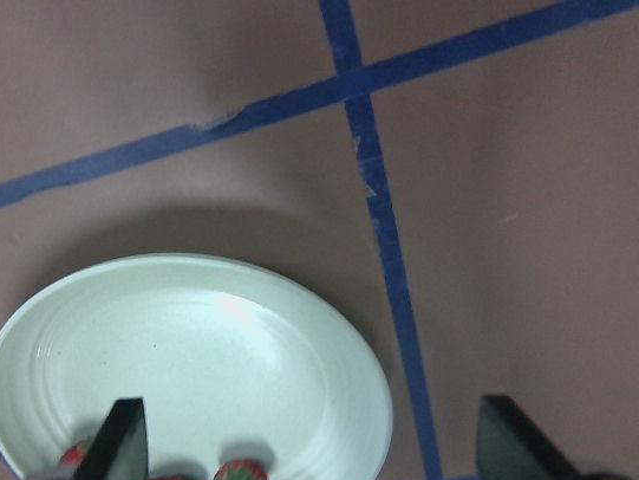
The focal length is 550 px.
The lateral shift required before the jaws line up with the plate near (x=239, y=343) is 3 centimetres left.
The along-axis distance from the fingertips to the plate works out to 10 centimetres.
